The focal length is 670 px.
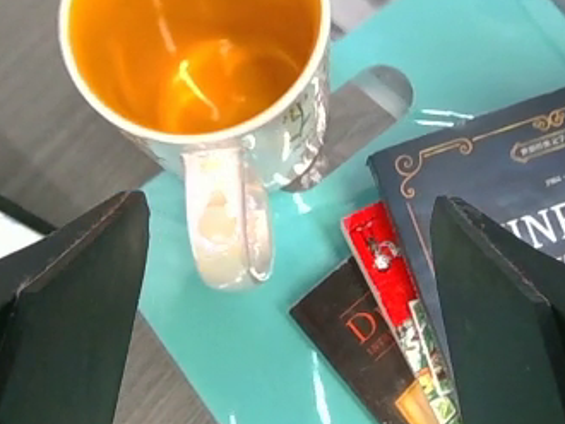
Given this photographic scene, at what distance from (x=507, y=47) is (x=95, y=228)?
26.6 centimetres

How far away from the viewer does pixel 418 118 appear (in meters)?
0.32

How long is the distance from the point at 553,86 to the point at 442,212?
21.2 cm

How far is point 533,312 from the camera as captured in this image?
0.09 meters

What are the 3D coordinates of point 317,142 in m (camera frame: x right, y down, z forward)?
(0.016, -0.032, 0.303)

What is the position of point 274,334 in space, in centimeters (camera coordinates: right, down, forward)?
(-0.3, 5.5, 31.4)

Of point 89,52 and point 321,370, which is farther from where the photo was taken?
point 321,370

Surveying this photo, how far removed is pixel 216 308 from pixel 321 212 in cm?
6.6

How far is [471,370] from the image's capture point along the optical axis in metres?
0.12

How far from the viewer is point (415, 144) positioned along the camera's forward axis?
27.1 centimetres

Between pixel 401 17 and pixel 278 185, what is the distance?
0.11 metres

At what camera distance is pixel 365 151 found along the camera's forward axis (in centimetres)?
32.3

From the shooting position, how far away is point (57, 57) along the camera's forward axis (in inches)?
13.38

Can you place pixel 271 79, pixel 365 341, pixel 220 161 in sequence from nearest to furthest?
pixel 220 161
pixel 365 341
pixel 271 79

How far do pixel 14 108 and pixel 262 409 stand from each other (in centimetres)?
19.0

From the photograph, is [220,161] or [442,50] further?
[442,50]

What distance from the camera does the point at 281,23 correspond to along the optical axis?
28.4 centimetres

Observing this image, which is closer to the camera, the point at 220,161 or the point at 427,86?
the point at 220,161

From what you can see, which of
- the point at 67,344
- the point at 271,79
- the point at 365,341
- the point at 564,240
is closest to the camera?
the point at 67,344

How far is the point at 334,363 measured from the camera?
11.68 inches

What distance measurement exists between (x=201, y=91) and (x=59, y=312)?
23.6 cm

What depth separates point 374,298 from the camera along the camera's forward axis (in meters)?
0.30

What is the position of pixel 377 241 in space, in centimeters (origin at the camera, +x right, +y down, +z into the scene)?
(4.0, 1.2, 28.4)
